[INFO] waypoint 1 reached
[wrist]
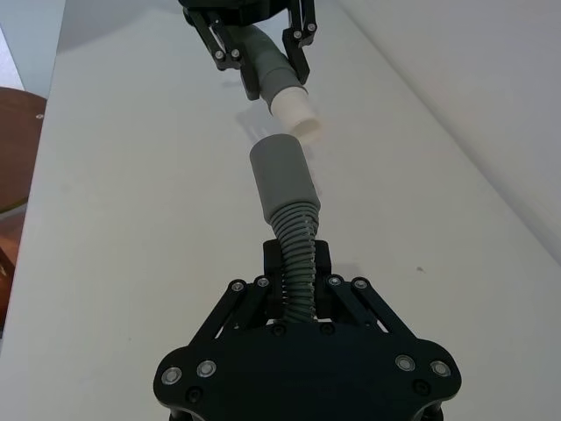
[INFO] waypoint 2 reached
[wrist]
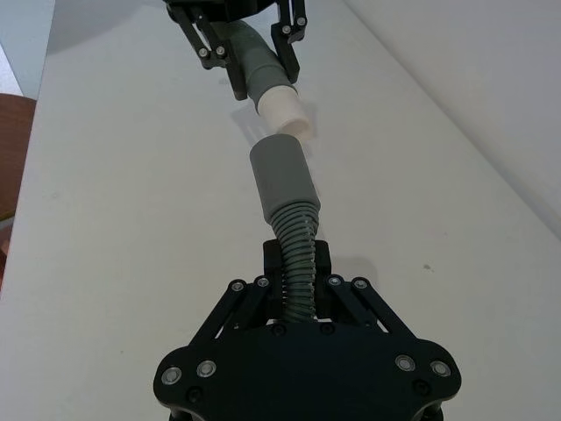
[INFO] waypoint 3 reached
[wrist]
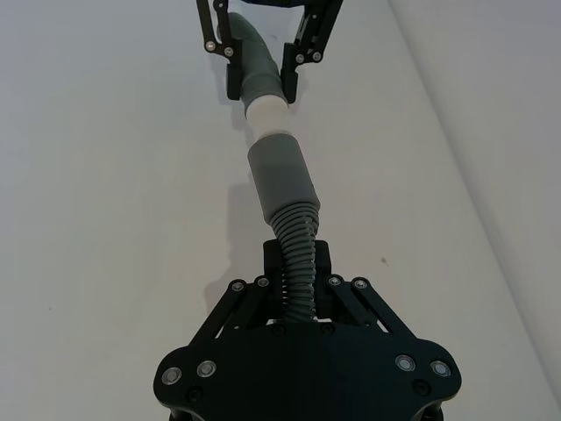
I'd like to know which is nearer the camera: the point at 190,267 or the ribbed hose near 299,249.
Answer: the ribbed hose near 299,249
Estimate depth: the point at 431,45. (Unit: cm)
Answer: 48.0 cm
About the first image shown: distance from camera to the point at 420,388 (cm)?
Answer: 9.9 cm
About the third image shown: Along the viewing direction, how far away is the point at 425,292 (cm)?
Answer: 32.6 cm
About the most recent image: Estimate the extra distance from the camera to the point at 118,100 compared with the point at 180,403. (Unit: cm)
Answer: 16.8 cm
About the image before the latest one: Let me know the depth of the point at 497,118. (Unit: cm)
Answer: 44.1 cm
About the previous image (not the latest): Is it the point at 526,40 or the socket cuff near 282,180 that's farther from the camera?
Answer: the point at 526,40
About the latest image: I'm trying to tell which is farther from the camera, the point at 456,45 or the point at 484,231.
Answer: the point at 456,45
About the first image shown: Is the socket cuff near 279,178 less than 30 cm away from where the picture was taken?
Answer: yes
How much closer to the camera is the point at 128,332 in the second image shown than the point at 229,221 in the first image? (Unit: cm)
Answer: 7.8 cm
